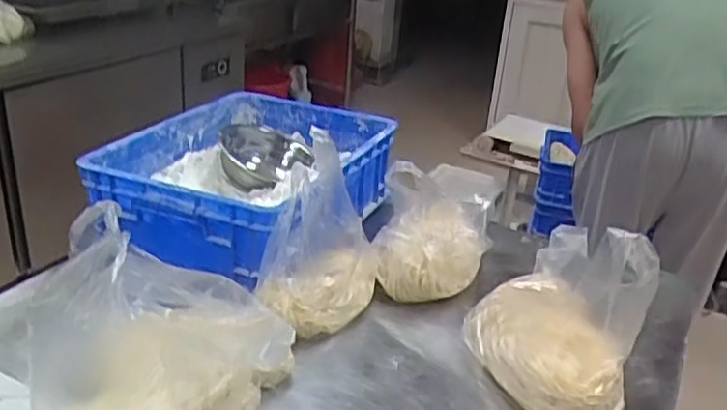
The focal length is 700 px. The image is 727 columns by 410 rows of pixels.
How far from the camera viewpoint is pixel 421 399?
77.1 cm

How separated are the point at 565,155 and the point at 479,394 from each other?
54.29 inches

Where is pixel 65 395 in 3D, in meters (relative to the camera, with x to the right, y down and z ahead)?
(-0.257, 0.165, 0.600)

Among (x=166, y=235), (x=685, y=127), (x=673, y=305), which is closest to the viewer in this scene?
(x=166, y=235)

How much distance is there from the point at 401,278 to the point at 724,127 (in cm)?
77.2

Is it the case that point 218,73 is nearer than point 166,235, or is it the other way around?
point 166,235

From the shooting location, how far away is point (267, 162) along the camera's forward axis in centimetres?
124.3

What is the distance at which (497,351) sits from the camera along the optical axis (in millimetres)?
796

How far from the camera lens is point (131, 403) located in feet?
2.031

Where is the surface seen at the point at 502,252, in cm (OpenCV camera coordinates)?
(21.4, 7.4, 107.1)

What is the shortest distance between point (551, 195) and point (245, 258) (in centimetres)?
128.8

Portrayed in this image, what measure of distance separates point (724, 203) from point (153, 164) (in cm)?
108.2

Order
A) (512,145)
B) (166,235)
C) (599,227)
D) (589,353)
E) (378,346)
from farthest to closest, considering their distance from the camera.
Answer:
1. (512,145)
2. (599,227)
3. (166,235)
4. (378,346)
5. (589,353)

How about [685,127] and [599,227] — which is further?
[599,227]

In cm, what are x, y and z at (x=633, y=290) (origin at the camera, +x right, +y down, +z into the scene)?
(28.7, 9.1, 74.0)

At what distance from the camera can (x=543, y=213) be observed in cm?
202.2

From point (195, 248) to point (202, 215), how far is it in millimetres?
58

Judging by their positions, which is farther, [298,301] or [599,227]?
[599,227]

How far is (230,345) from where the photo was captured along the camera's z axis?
65.8cm

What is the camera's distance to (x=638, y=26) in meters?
1.303

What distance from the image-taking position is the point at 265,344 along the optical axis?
644 millimetres

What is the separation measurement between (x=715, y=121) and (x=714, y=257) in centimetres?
32.9

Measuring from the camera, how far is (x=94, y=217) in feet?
2.475
